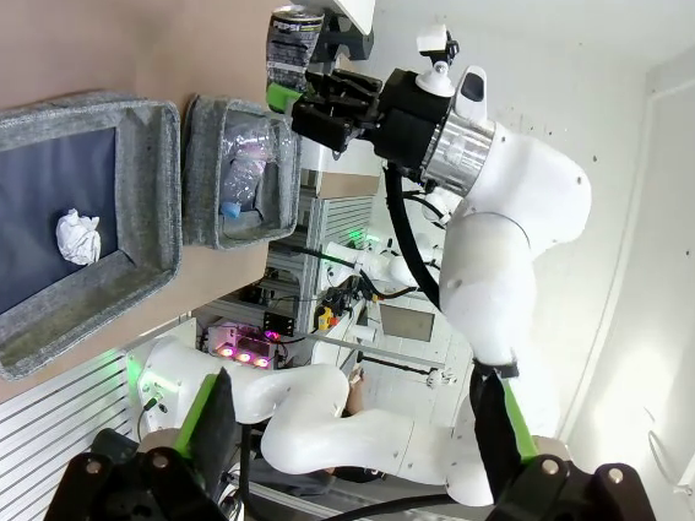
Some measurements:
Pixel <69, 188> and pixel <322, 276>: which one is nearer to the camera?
pixel <69, 188>

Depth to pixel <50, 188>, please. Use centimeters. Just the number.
36.5

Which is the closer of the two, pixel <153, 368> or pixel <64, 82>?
pixel <64, 82>

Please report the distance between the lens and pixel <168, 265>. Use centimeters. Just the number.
49.3

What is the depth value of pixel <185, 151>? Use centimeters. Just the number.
53.6

